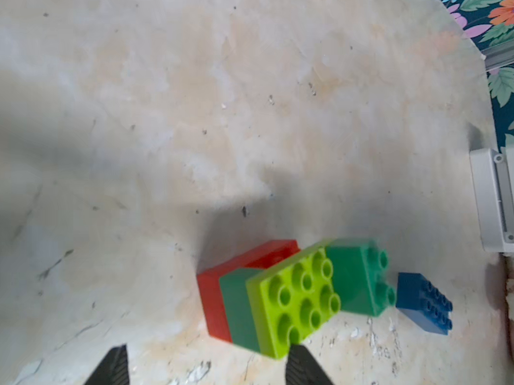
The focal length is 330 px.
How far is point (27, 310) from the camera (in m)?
0.126
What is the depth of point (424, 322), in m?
0.300
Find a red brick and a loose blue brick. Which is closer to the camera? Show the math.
Red brick: pixel (211, 296), depth ≈ 16.6 cm
Loose blue brick: pixel (423, 303), depth ≈ 28.1 cm
Depths: 16.6 < 28.1
Closer to the camera: red brick
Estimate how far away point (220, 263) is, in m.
0.184
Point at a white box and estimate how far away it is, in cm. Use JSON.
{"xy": [504, 201], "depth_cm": 47.0}
